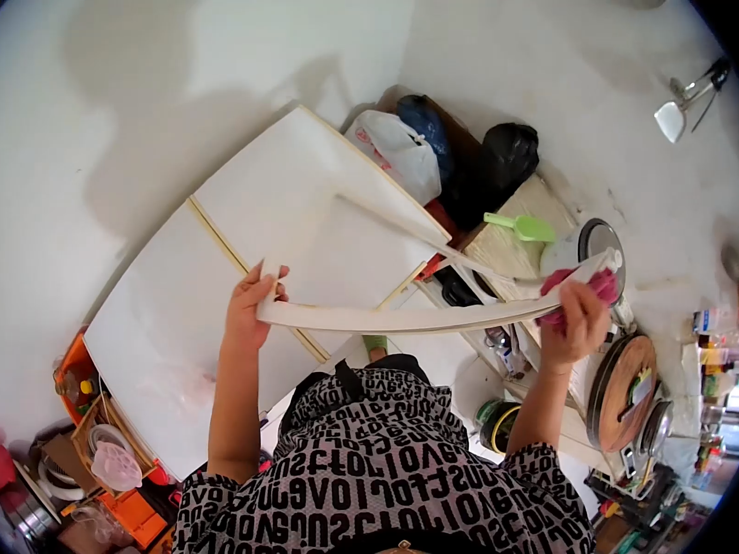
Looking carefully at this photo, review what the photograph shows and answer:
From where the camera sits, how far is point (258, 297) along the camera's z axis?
14.37 inches

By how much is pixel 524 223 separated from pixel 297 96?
2.453 ft

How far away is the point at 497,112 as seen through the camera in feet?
2.547

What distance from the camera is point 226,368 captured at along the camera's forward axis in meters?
0.346

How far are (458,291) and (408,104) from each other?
2.565 ft

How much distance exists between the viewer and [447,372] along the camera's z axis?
1.294 meters

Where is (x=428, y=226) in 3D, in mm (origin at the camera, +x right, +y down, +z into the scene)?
(130, -110, 610)

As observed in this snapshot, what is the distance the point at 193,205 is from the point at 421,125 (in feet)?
2.583

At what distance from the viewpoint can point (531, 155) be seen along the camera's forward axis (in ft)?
2.350

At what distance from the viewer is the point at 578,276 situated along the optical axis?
0.260 m

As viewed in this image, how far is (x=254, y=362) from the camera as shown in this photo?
0.368 metres

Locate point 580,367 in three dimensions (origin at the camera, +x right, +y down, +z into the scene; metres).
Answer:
(0.731, 0.308, 0.742)

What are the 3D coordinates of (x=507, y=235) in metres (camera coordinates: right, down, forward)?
(0.413, -0.120, 0.770)

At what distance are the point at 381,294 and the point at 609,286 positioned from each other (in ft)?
1.469

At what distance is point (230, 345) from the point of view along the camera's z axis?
1.151ft

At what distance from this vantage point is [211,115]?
54.6 centimetres

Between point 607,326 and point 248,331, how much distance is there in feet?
1.525
